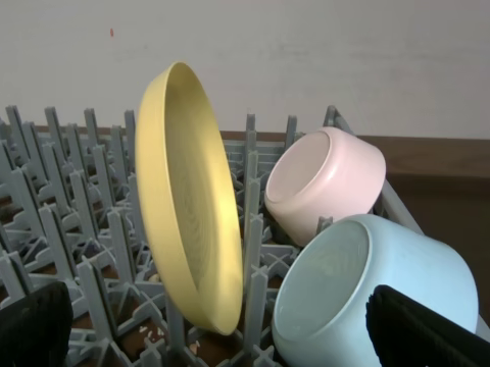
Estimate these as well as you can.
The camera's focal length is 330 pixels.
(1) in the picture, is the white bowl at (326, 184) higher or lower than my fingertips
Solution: Higher.
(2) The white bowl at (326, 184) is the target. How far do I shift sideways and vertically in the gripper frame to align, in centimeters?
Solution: Right by 8.5 centimeters and down by 4.6 centimeters.
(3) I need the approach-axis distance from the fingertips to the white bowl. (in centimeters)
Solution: 17.1 centimeters.
